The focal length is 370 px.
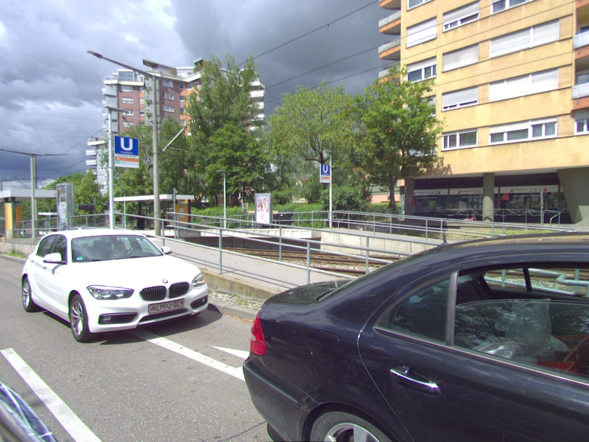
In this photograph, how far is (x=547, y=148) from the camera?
21517 millimetres

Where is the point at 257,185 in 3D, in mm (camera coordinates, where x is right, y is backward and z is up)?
(-5298, -52236, 4923)

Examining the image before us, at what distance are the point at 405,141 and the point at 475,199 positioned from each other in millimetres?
9422

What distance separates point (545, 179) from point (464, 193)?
5.44 metres

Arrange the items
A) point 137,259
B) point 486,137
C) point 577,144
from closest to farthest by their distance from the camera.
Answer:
1. point 137,259
2. point 577,144
3. point 486,137

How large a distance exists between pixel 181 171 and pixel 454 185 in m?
38.6

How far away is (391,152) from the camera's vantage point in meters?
24.0

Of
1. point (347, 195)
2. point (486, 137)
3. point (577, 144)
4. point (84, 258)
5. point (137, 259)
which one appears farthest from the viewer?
point (347, 195)

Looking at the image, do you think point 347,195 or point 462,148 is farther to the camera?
point 347,195

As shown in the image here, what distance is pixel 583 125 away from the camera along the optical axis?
2027 cm

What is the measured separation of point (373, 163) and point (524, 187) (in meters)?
11.4

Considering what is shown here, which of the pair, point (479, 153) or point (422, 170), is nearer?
point (479, 153)

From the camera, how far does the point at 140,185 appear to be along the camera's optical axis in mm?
57411

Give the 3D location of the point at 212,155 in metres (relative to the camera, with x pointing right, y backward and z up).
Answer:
(-11.76, -53.31, 9.20)

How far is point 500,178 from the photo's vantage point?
88.8 feet

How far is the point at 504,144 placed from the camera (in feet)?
76.4

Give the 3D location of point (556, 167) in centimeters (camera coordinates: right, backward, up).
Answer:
(1586, -2168, 314)

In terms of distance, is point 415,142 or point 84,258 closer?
point 84,258

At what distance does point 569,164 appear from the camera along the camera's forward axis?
20.7 m

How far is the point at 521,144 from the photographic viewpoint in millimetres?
22473

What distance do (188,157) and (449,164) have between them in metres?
36.4

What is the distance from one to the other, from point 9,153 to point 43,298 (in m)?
44.5

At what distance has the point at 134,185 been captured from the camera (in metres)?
56.2
